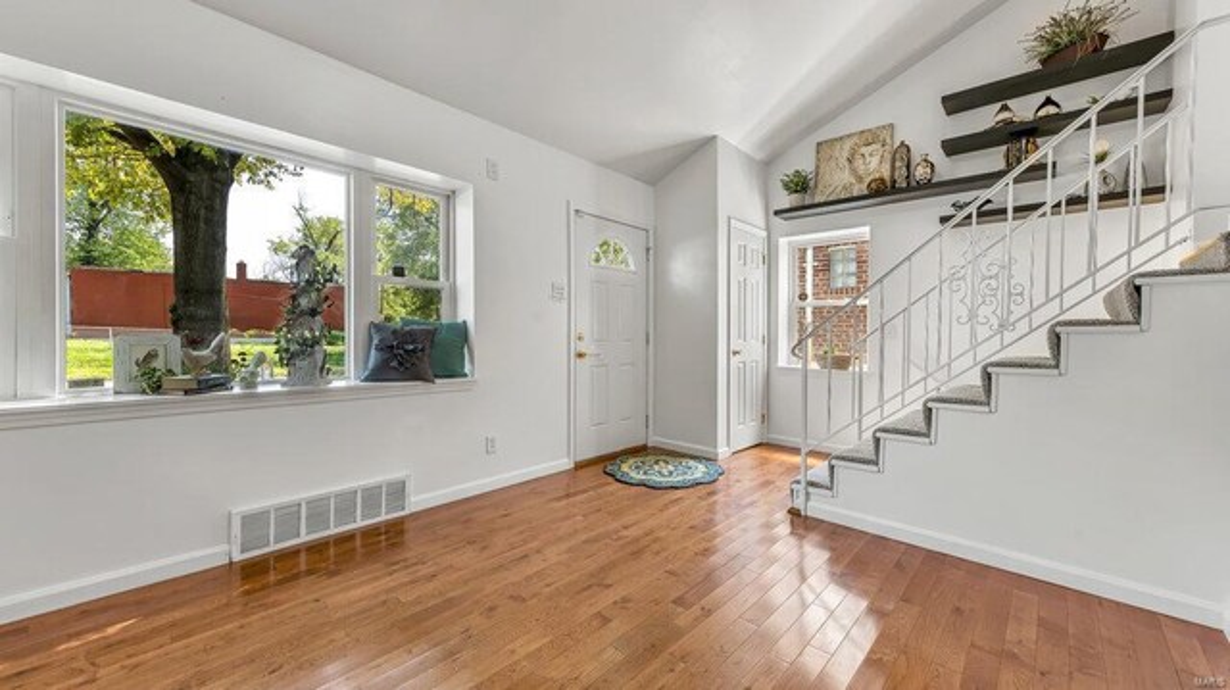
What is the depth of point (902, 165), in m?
4.088
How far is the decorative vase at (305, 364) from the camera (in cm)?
278.7
